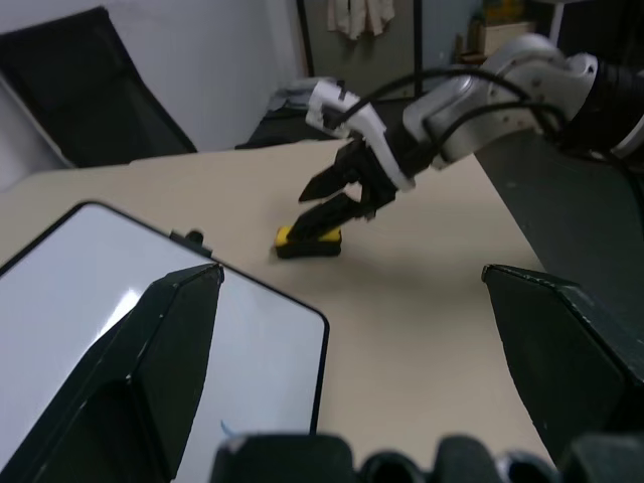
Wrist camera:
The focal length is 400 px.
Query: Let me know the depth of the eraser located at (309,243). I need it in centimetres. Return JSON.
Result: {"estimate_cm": 39}
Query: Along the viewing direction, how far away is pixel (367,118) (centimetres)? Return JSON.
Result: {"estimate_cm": 33}
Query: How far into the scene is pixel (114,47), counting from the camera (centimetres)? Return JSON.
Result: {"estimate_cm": 84}
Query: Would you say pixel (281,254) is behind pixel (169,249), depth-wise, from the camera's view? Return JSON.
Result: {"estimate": true}
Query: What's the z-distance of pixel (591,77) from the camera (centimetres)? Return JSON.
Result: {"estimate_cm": 28}
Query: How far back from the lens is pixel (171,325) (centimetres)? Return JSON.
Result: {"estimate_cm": 7}
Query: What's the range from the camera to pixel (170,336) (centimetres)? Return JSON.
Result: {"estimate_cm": 7}
